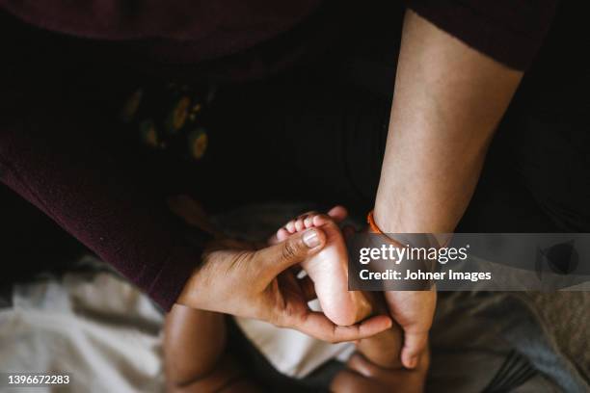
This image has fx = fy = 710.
The distance of the cuff of sleeve seen at x=174, y=275 from the orange string bracelet seen at x=380, y=232 is about 172 millimetres.
The distance between the lens and the cuff of sleeve seen at x=174, y=275 is 575 millimetres.
In camera coordinates, the orange string bracelet has a depth of 585 millimetres.
